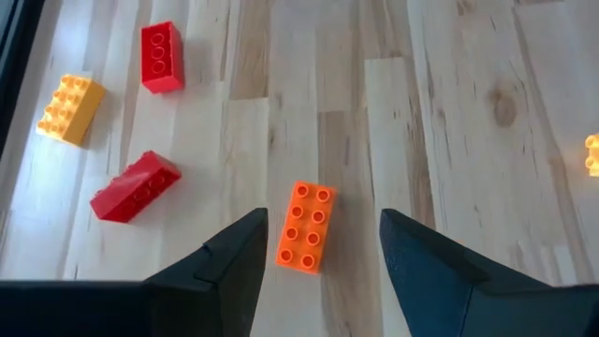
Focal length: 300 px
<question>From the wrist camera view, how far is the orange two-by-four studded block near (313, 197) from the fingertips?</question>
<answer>approx. 0.117 meters</answer>
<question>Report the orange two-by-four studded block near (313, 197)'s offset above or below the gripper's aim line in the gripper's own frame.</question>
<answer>down 0.040 meters</answer>
